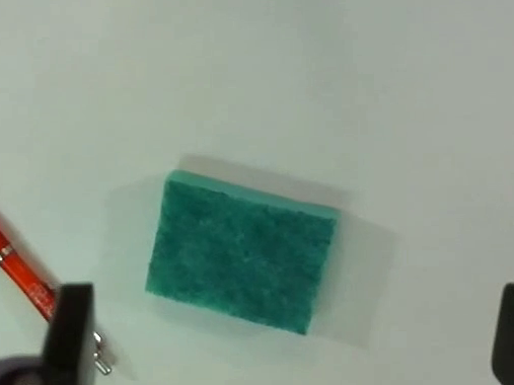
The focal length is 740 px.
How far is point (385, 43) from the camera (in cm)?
33.0
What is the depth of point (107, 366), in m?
0.412
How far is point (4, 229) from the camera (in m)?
0.399
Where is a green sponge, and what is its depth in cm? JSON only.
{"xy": [243, 239], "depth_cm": 35.3}
